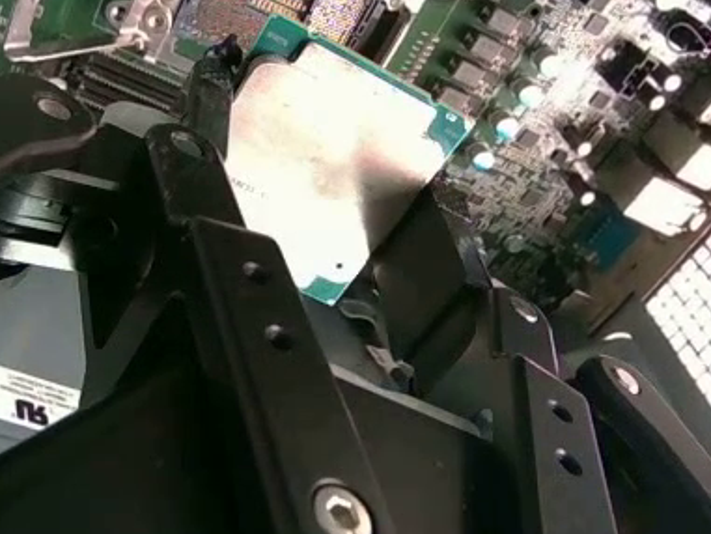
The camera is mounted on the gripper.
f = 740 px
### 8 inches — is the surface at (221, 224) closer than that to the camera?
yes

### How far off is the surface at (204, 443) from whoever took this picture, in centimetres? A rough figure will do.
around 7 centimetres

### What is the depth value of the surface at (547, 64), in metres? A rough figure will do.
around 0.26 metres

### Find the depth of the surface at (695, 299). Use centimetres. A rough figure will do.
around 27 centimetres

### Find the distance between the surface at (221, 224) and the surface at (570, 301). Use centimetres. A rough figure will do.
around 23 centimetres

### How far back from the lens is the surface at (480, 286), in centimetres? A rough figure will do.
around 13 centimetres

